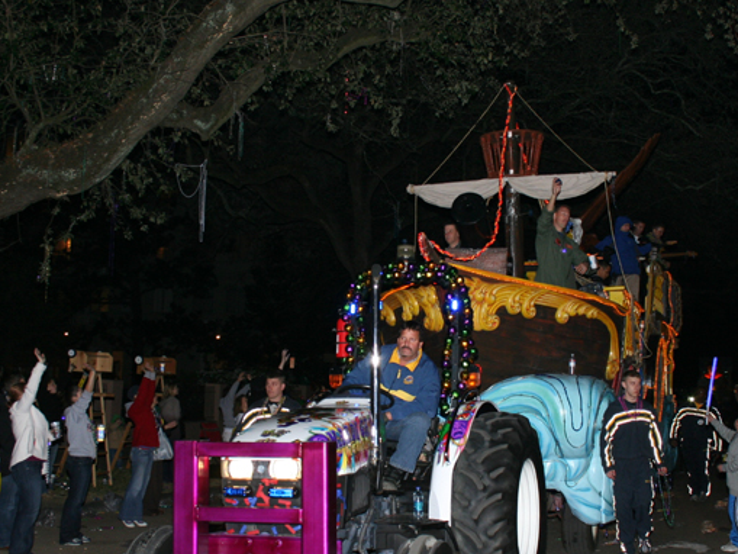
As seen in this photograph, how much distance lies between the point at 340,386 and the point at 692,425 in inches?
398

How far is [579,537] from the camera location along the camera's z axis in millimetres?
9373

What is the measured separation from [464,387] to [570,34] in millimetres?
9674

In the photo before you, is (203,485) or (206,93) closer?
(203,485)

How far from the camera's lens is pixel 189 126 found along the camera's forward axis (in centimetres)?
1200

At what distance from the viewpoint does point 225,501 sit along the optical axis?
5557 mm

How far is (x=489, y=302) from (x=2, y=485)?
17.2ft

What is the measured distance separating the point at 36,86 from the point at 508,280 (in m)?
6.39

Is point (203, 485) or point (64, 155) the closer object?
point (203, 485)

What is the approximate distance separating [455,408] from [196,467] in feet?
6.83

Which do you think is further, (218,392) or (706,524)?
(218,392)

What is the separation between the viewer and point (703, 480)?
1477 centimetres

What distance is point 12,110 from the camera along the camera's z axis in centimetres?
1248

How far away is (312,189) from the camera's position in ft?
70.8

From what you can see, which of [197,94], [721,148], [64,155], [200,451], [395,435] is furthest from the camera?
[721,148]

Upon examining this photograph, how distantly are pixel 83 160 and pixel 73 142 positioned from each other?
293 millimetres

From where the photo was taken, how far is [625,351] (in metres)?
11.3

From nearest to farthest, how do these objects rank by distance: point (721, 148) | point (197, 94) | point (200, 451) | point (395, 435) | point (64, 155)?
point (200, 451) → point (395, 435) → point (64, 155) → point (197, 94) → point (721, 148)

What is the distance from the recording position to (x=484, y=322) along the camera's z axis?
9970 mm

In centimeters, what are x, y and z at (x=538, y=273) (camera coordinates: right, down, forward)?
(207, -4, 1108)

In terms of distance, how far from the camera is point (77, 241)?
99.6 feet

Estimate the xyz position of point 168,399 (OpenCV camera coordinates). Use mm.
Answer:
(-2684, 1652, 12481)

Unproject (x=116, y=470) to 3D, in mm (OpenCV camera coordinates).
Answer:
(-4256, 3279, 15721)
